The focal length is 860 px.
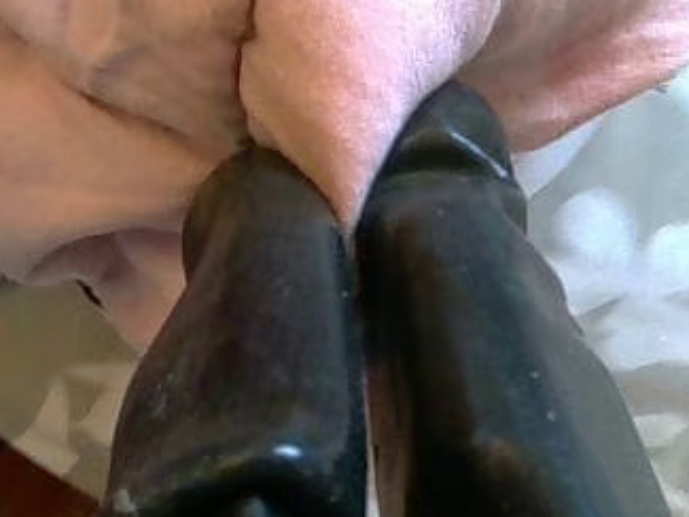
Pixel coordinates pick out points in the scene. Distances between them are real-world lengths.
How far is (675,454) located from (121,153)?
14.2 centimetres

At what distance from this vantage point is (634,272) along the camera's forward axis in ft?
0.645

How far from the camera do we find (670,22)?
114mm

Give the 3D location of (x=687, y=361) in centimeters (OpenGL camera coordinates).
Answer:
(7.7, -2.3, -19.1)

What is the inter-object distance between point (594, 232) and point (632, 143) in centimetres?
2.4

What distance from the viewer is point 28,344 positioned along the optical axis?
0.605 feet

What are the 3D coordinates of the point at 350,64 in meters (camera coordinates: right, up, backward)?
(0.000, 0.016, -0.072)

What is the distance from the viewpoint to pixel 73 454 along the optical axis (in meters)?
0.186

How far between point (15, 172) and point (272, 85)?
2.15 inches

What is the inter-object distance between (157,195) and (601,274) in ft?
0.398

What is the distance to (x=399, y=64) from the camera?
0.243 ft

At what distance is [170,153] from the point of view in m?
0.098

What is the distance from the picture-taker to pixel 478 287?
6.3 cm

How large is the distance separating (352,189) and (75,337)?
0.125m

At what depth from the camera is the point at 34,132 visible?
109 millimetres

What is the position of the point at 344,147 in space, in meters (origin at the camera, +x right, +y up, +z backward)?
(0.000, 0.009, -0.072)

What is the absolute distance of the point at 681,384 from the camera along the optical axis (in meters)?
0.190
